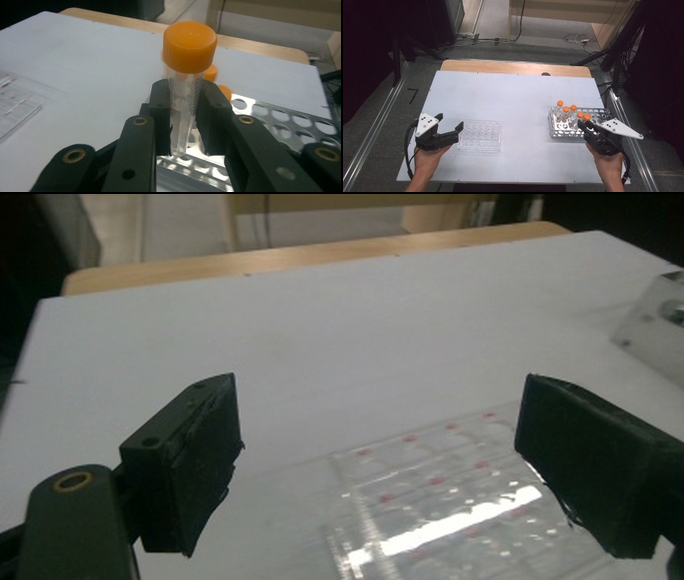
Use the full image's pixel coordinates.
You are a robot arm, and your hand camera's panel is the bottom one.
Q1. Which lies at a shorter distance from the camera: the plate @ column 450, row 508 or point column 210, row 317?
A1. the plate @ column 450, row 508

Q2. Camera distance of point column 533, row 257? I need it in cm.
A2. 50 cm

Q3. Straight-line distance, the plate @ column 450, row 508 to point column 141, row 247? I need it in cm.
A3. 223 cm

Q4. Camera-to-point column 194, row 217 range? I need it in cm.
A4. 226 cm

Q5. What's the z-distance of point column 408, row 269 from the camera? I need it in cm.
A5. 45 cm

